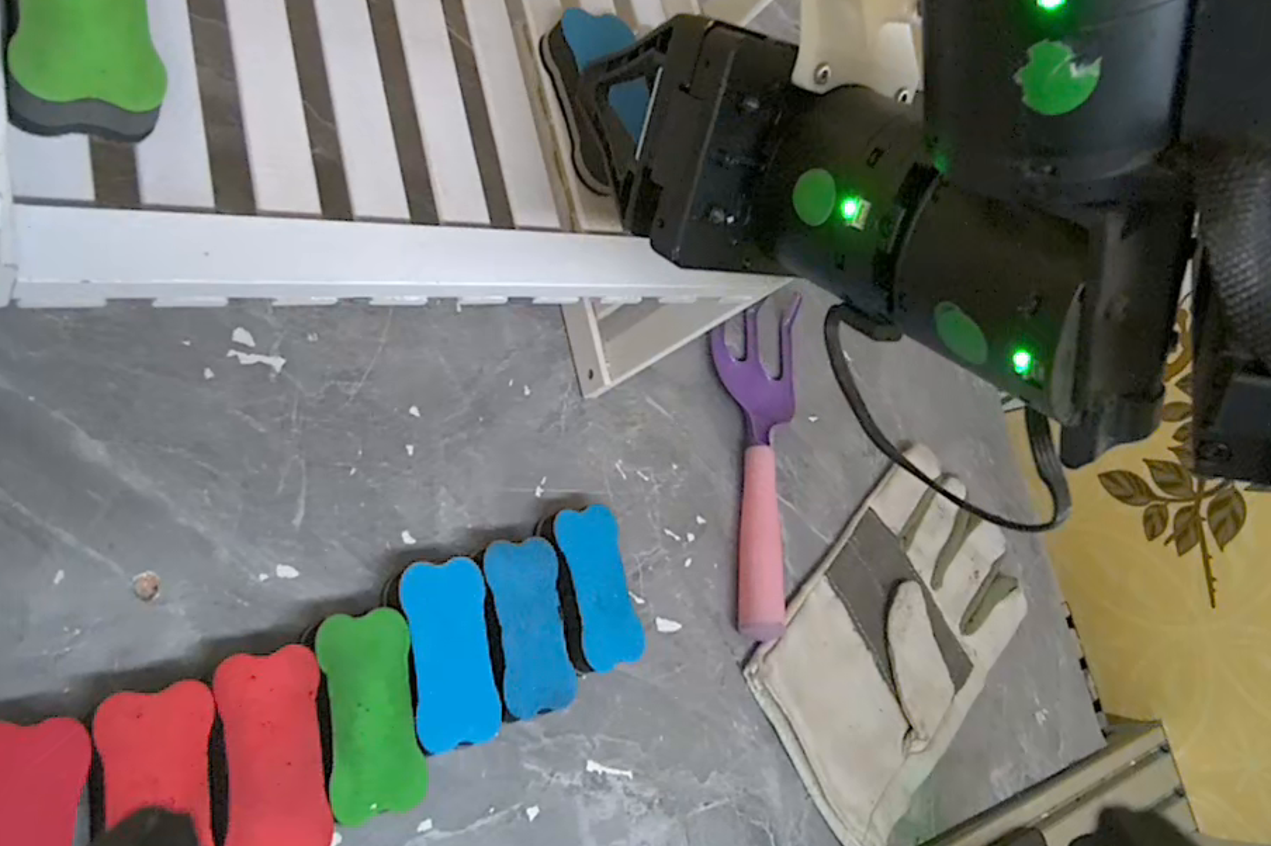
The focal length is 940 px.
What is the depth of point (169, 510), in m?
0.364
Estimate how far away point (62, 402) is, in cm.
35.4
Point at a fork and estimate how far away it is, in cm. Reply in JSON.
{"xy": [758, 387], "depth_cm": 58.8}
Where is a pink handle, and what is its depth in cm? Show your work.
Pixel: (758, 522)
Endpoints: (762, 446), (762, 642)
Apparent size = 642 - 446 = 196 px
Real size ≈ 10.5 cm
Depth = focal length · real size / apparent size = 940 · 10.5 / 196 = 50.4 cm
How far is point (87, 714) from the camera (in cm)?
32.4
